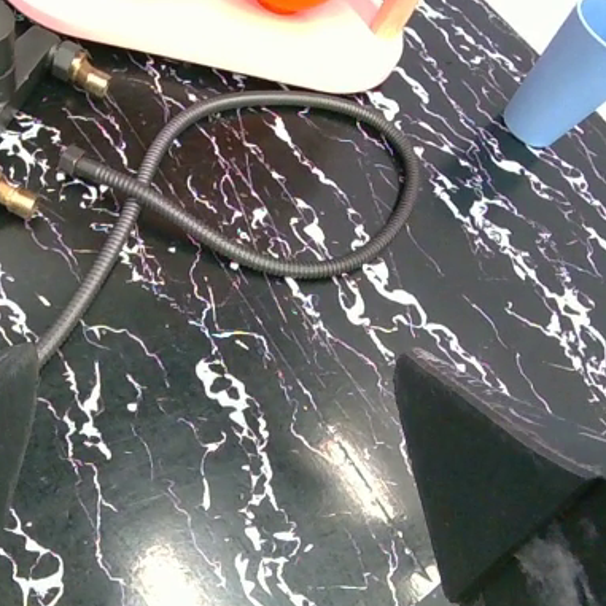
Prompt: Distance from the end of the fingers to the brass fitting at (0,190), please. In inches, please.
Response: approx 12.8in

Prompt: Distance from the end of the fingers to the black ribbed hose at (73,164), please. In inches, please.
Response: approx 13.5in

